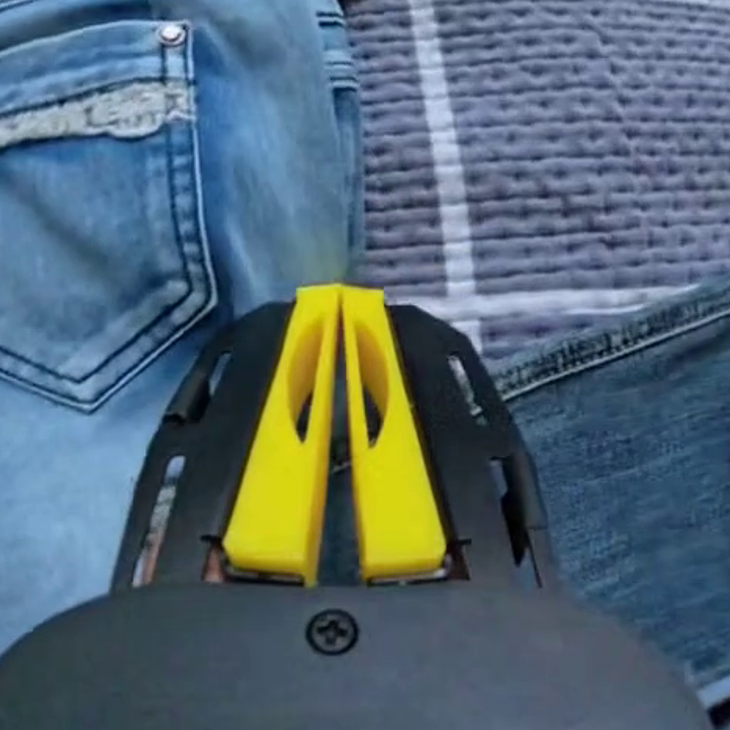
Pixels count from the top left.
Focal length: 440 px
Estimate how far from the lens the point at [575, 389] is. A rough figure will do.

around 0.21 m

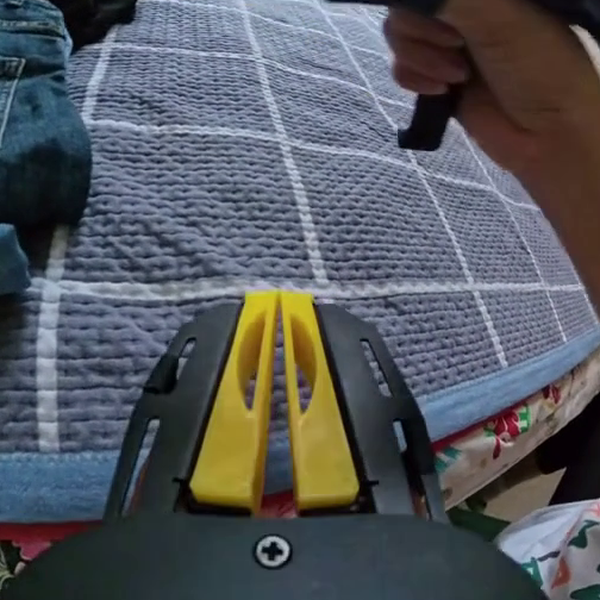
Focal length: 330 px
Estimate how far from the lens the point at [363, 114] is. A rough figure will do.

around 0.46 m

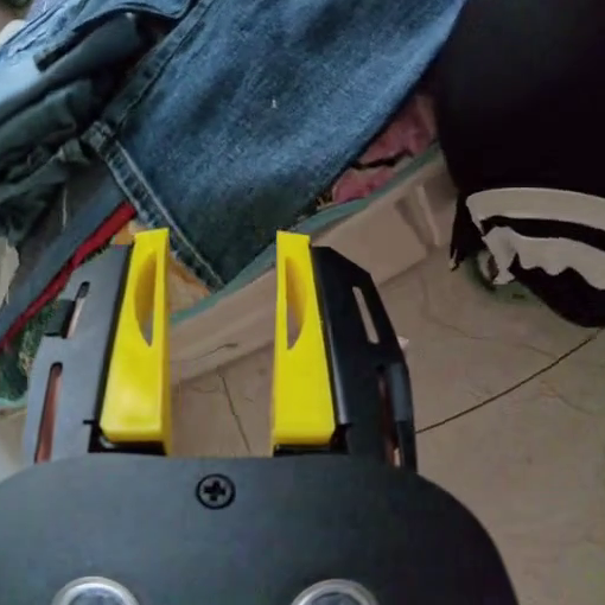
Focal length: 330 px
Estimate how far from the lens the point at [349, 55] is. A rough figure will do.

around 0.20 m

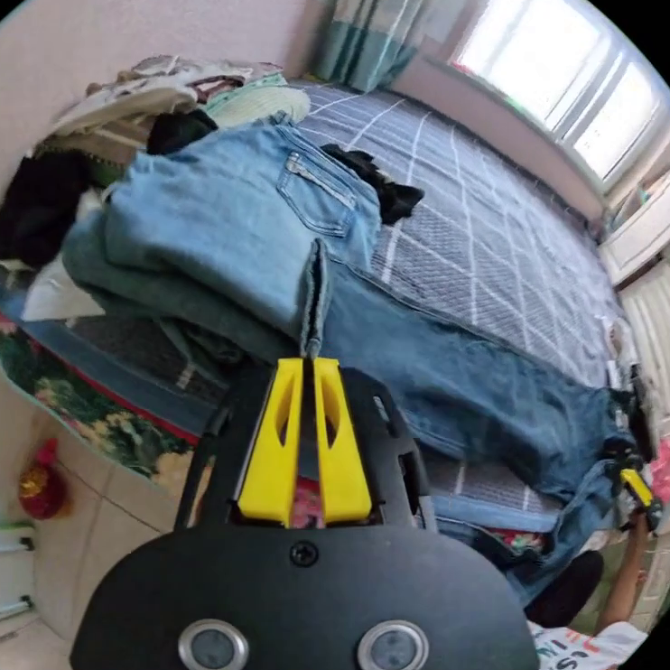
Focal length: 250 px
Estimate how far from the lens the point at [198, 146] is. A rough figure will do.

around 0.27 m

